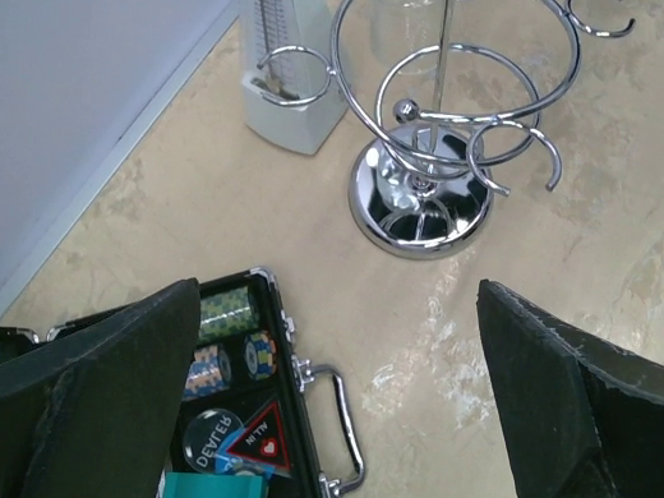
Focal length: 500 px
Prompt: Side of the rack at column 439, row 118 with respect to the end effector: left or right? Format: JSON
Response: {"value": "right"}

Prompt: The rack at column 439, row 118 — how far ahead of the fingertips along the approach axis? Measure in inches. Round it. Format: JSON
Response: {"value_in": 5}

